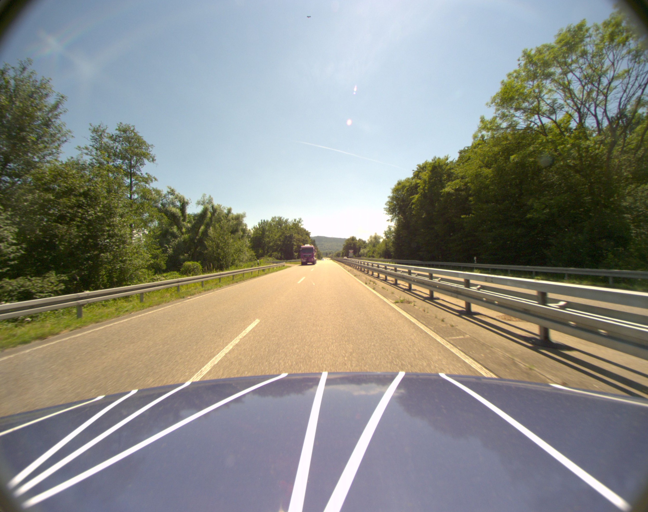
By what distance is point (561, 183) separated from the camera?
57.8 ft

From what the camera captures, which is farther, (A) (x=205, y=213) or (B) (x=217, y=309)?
(A) (x=205, y=213)

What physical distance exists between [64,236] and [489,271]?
28.9m

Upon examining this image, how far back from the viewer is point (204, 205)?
4609cm

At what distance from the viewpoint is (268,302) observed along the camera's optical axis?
28.1ft

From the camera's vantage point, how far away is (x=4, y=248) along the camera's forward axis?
6636 mm

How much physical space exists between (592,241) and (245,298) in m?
23.9

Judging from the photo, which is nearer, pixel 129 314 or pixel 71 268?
pixel 129 314

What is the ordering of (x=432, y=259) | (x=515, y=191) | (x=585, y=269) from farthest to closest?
(x=432, y=259), (x=515, y=191), (x=585, y=269)

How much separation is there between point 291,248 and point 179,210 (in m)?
39.9

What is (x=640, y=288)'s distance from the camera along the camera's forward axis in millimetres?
11083

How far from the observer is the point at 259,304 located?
8235 millimetres

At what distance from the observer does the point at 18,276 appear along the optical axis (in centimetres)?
786

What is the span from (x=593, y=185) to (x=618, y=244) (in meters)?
5.10

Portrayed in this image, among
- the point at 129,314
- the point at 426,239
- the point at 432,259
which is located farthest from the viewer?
the point at 432,259

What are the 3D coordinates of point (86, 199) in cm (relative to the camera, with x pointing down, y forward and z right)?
(-256, 990, -1037)

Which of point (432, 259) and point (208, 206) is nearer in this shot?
point (432, 259)

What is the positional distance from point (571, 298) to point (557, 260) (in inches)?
443

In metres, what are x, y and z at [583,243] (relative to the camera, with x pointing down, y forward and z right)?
(-1.00, 14.76, 16.73)

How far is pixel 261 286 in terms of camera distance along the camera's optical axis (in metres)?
13.0

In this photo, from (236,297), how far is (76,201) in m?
7.07

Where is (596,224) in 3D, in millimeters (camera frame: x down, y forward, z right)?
(-2228, 14770, 17572)

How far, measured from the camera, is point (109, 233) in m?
10.1
